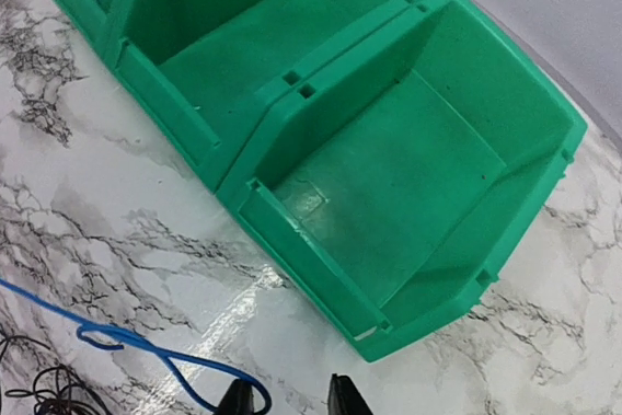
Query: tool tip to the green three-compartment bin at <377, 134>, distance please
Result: ~0.186 m
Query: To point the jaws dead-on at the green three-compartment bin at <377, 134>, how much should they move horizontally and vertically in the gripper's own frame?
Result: right 0.058 m / up 0.023 m
